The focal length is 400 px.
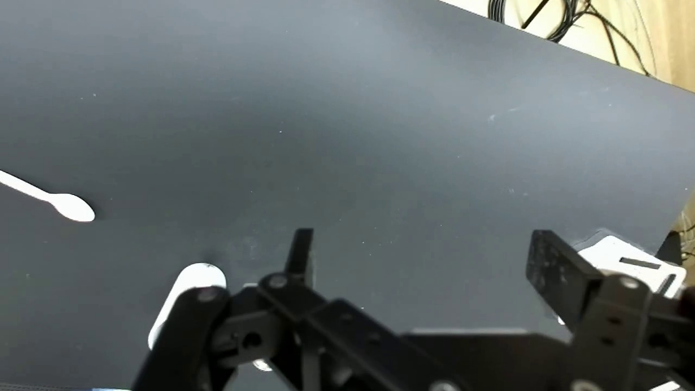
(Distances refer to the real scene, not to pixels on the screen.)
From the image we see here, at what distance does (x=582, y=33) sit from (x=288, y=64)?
1.323 metres

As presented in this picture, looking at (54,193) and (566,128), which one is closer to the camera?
(54,193)

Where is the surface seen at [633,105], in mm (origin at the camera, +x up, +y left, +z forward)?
(146, -452, 635)

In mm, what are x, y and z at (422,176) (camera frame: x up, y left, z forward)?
(32, -111, 610)

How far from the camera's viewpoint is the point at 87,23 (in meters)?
0.451

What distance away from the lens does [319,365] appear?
0.098 meters

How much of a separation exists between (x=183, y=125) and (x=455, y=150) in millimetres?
385

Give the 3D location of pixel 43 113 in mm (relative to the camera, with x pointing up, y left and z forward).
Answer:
(100, 365, 476)

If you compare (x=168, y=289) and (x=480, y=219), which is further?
(x=480, y=219)

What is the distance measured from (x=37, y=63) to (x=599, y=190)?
2.724ft

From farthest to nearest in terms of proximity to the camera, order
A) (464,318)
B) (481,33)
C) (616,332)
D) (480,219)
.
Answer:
(464,318)
(480,219)
(481,33)
(616,332)

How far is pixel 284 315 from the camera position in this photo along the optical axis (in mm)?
102

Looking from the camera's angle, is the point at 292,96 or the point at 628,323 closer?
the point at 628,323

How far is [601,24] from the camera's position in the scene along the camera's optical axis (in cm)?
140.2

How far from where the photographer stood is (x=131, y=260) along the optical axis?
0.571 m

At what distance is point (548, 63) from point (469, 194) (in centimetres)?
22.2

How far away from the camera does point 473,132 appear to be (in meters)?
0.599

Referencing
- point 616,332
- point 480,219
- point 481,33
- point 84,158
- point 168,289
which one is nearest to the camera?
point 616,332

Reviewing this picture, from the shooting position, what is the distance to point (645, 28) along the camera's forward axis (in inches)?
57.20

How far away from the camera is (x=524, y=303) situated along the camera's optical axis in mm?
754

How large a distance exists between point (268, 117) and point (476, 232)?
38.8 centimetres

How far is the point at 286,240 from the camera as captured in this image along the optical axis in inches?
23.88

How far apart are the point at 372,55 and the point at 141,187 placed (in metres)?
0.355
